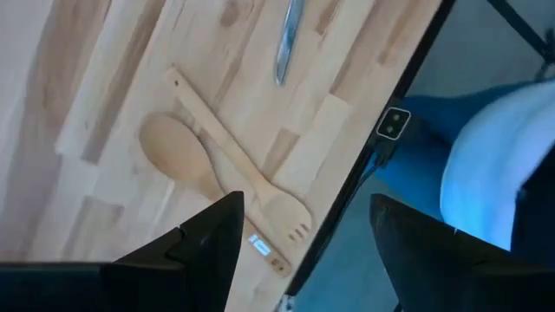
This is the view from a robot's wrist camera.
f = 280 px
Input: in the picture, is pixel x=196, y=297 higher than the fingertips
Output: No
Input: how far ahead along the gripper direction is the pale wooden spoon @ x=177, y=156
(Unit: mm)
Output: Approx. 225 millimeters
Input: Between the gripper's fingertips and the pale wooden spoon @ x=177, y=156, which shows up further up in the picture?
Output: The pale wooden spoon @ x=177, y=156
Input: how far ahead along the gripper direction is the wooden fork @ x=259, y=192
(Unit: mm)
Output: Approx. 253 millimeters
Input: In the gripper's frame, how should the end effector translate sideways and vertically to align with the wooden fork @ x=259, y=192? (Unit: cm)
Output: 3.8 centimeters to the left, then 12.3 centimeters down
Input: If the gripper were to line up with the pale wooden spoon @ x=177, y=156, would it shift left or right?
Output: Left
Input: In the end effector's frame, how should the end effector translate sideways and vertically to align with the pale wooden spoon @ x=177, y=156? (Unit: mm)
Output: 135 millimeters to the left, then 59 millimeters down
